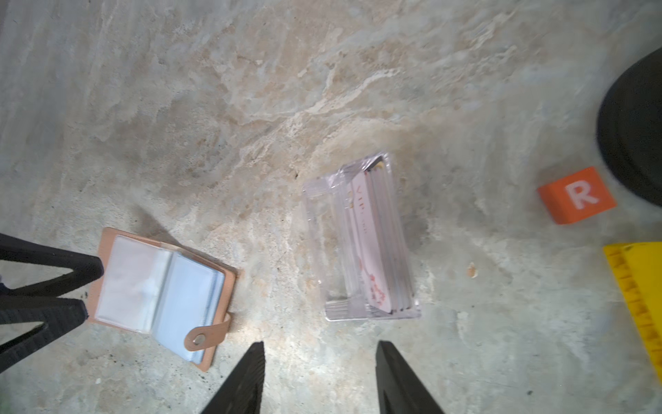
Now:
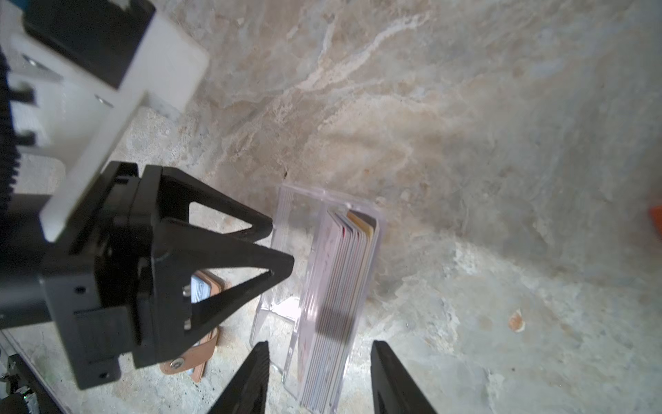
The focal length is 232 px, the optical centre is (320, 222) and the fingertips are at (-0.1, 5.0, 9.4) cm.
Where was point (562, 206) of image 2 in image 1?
[490, 189]
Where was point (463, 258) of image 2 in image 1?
[433, 229]
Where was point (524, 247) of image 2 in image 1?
[471, 218]
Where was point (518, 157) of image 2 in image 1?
[462, 159]
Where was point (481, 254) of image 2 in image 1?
[445, 225]
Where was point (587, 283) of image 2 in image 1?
[510, 238]
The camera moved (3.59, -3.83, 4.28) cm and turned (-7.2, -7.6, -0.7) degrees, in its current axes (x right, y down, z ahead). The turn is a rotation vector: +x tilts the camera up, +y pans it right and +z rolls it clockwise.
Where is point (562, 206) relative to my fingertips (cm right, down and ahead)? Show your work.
In image 1: (490, 189)
Lens distortion: small
Without the rotation = (490, 189) rotated by (7.2, 7.6, 0.7) degrees = (549, 155)
Parallax in y = 155 - 206 = -51 px
Pixels from centre = 155 - 222 = -67 px
Depth = (focal length * move down - pixels from centre * move ahead) / parallax = (232 * (-3.83) - (-67) * 4.28) / (-51) = (-888.56 - (-286.76)) / (-51) = -601.8 / (-51) = 11.8 cm
Right of the camera = (x - centre x) * depth / focal length = (562 - 320) * 11.8 / 232 = 12.3 cm
Down from the camera = (y - centre y) * depth / focal length = (206 - 222) * 11.8 / 232 = -0.8 cm
From the fingertips = (right, down, depth) - fingertips = (12.3, -0.8, 11.8) - (-0.1, 5.0, 9.4) = (12.4, -5.8, 2.4) cm
Would the fingertips close on that exact spot? no
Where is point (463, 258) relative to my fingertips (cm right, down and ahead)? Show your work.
In image 1: (433, 229)
Lens distortion: small
Without the rotation = (433, 229) rotated by (7.2, 7.6, 0.7) degrees = (475, 201)
Parallax in y = 201 - 258 = -57 px
Pixels from centre = 201 - 222 = -21 px
Depth = (focal length * move down - pixels from centre * move ahead) / parallax = (232 * (-3.83) - (-21) * 4.28) / (-57) = (-888.56 - (-89.88)) / (-57) = -798.68 / (-57) = 14.0 cm
Right of the camera ≈ 8.7 cm
Down from the camera ≈ 2.0 cm
From the fingertips = (right, down, depth) - fingertips = (8.7, 2.0, 14.0) - (-0.1, 5.0, 9.4) = (8.8, -3.0, 4.6) cm
Would the fingertips close on that exact spot? no
